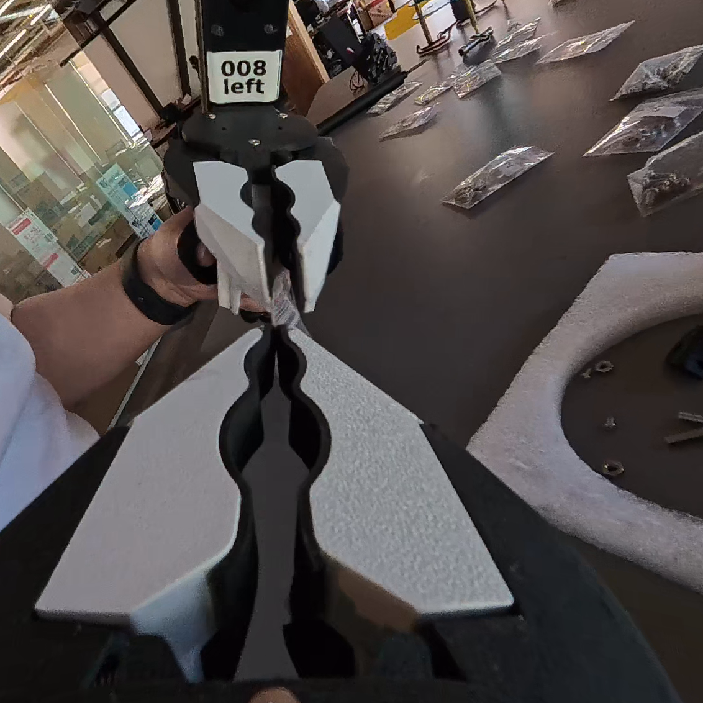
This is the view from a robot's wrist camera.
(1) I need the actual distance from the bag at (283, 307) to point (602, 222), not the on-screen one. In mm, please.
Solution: ~171 mm
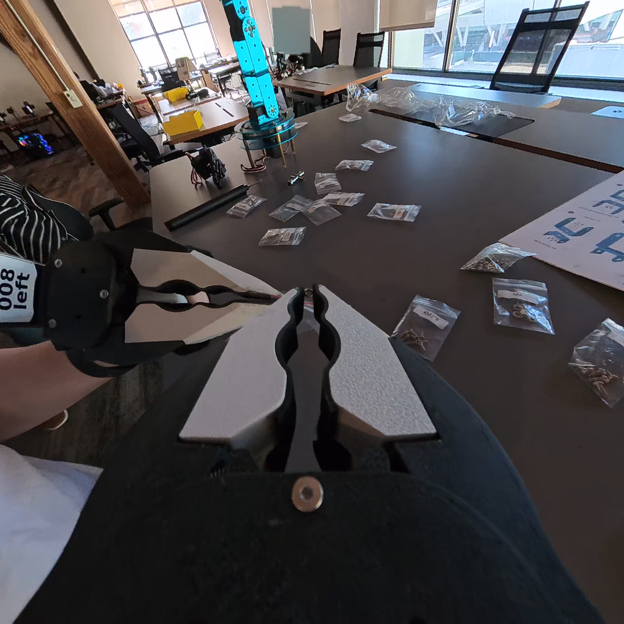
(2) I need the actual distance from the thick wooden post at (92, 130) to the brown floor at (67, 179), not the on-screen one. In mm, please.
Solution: ~2945 mm
